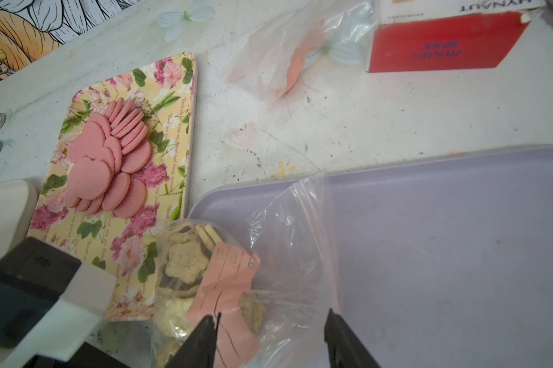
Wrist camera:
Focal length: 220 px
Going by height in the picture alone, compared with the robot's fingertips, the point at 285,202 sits higher.
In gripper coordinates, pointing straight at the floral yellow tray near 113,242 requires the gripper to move down.
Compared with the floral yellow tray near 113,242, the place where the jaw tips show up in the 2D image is lower.
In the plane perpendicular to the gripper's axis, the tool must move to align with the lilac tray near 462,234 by 13.4 centimeters to the right and 0.0 centimeters up.
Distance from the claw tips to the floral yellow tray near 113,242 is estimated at 21.9 centimeters.
